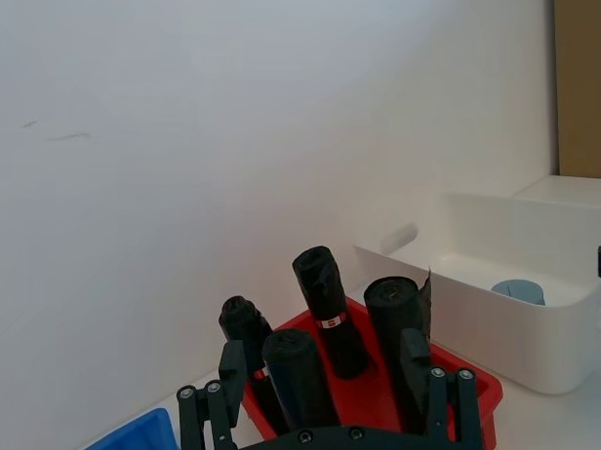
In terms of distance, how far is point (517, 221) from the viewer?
0.505 meters

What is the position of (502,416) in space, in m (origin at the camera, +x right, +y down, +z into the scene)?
(0.189, 0.180, 0.355)

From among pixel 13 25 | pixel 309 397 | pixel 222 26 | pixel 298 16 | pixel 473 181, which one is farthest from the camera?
pixel 473 181

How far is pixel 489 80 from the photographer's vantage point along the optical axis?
697 millimetres

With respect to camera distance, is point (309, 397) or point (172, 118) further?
point (172, 118)

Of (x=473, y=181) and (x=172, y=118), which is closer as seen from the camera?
(x=172, y=118)

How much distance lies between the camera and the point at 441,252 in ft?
2.045

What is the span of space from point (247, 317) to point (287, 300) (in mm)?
223

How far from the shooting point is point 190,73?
1.501 ft

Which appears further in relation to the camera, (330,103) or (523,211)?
(330,103)

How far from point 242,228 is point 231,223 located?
0.055 ft

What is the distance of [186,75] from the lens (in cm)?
45.6

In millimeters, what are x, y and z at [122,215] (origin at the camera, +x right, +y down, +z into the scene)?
(-207, -11, 449)

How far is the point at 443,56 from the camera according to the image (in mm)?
636

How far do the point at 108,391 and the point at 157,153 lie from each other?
0.297 metres

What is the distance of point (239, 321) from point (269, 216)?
0.213 meters

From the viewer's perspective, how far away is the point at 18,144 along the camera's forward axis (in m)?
0.393

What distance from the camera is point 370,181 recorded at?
610 mm

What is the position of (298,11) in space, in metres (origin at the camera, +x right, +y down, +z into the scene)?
(-0.003, -0.284, 0.503)

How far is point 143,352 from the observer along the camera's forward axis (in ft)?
1.597

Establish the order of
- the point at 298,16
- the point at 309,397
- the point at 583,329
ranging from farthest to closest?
the point at 298,16 → the point at 583,329 → the point at 309,397

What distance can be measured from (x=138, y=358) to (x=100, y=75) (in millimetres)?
338

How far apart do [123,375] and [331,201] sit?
36.3 cm
